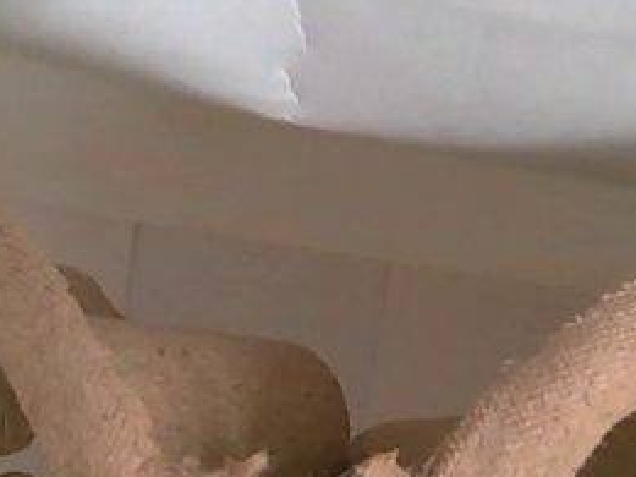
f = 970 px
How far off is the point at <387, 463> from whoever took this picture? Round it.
About 3 inches
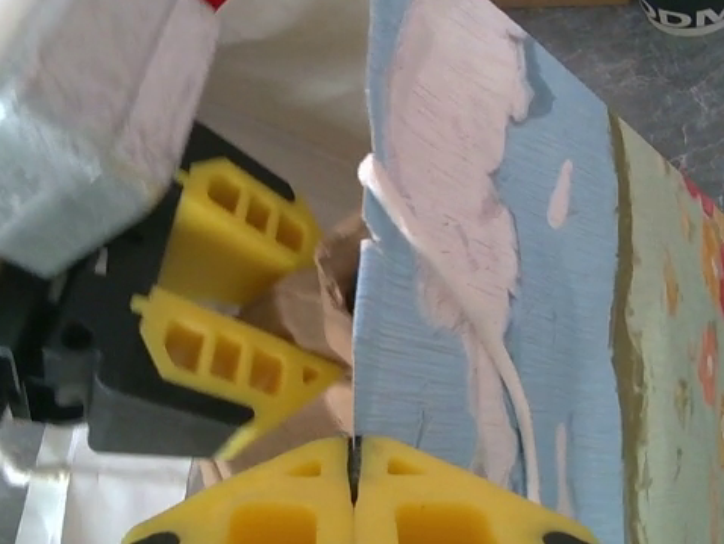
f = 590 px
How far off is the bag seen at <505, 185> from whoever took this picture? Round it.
About 6 inches
